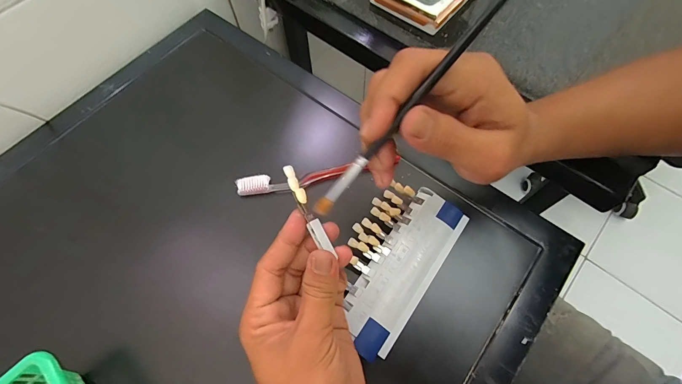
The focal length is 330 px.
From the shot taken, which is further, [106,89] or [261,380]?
[106,89]

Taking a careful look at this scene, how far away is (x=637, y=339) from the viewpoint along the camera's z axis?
3.303ft

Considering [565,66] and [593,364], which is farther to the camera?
[593,364]

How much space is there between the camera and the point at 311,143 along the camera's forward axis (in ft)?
2.114

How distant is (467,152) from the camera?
0.629 feet

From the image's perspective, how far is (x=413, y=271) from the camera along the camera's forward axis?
32.5 centimetres

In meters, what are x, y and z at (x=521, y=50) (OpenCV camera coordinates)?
(0.201, -0.158, 0.365)

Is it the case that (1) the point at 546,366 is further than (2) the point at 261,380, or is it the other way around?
(1) the point at 546,366

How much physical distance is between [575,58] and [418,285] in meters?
0.302

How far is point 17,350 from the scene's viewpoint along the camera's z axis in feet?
1.403

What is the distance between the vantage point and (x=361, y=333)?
0.301m

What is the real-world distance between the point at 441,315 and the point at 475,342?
84mm

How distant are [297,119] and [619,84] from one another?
0.469 meters

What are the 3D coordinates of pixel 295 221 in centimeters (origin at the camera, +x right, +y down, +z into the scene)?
(-3.3, 2.1, 23.7)

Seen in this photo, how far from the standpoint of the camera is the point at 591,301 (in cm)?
106.3

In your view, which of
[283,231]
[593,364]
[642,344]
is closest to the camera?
[283,231]

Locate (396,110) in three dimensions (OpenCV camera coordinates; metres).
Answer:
(0.030, -0.044, 0.178)

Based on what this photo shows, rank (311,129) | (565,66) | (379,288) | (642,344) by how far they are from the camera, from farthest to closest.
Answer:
(642,344), (311,129), (565,66), (379,288)

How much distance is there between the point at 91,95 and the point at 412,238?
0.459 metres

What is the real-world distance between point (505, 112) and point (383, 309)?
204 mm

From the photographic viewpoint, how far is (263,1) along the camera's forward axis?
46.5 centimetres

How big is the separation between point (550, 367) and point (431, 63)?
0.454 metres

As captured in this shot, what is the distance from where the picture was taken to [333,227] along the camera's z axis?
24.4cm
